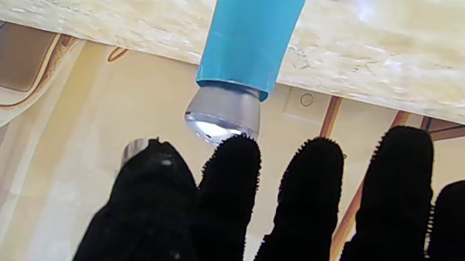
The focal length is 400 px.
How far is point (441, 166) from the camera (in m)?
0.387
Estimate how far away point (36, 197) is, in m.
0.492
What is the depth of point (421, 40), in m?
0.227
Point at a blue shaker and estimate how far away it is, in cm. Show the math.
Pixel: (249, 28)
Opposite edges: (208, 33), (285, 53)
Size in the image = √((285 − 208)² + (53 − 33)²) = 80 px
True size ≈ 3.8 cm
Distance from the camera = focal length × true size ÷ size in the image = 400 × 3.8 ÷ 80 = 19.0 cm
